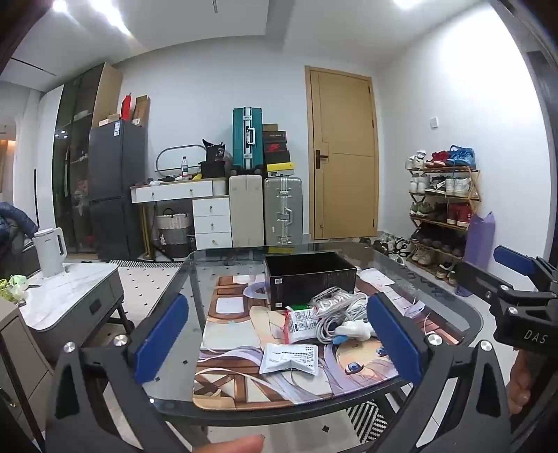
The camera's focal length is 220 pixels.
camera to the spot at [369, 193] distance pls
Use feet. 8.1ft
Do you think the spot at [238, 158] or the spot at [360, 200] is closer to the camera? the spot at [238, 158]
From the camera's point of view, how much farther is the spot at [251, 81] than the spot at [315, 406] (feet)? 5.9ft
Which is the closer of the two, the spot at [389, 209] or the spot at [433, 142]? the spot at [433, 142]
